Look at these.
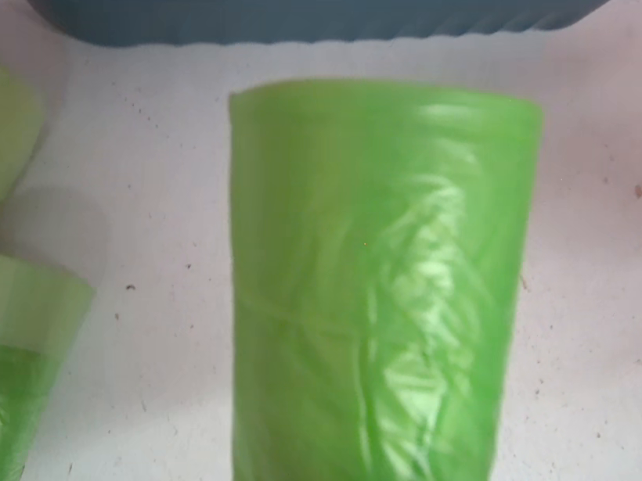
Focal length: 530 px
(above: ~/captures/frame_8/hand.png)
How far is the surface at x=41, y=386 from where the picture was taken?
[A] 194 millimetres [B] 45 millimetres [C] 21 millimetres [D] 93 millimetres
A
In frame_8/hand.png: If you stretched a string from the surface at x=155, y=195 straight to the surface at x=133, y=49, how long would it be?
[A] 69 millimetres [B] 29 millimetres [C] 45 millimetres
A
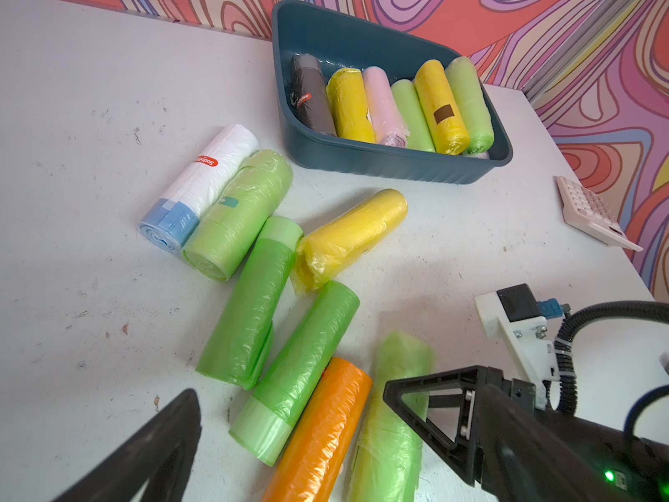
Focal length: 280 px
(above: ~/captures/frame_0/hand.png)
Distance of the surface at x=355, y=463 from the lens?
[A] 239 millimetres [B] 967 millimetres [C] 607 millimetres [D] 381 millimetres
A
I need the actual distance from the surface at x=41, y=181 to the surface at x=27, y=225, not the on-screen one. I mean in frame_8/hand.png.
19 millimetres
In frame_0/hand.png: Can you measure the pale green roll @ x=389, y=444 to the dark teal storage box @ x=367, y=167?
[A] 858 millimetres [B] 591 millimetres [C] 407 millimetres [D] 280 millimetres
D
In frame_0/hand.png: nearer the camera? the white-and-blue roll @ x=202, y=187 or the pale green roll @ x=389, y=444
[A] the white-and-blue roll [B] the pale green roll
B
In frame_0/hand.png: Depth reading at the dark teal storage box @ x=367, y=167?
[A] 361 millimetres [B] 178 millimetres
A
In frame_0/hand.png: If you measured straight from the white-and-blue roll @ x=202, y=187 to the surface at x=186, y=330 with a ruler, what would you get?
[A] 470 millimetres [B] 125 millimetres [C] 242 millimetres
B
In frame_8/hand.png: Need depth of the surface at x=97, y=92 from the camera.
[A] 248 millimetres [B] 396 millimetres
A
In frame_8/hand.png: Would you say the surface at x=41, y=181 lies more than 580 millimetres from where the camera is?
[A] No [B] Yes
A
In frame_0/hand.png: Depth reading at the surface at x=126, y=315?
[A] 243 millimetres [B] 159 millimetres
A
